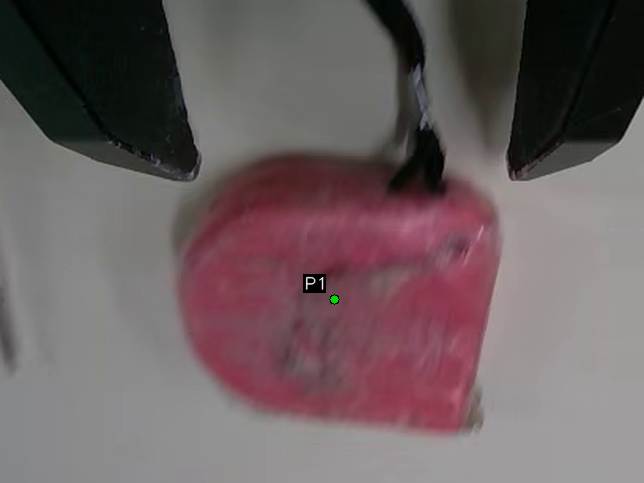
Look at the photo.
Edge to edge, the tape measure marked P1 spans 6 centimeters.
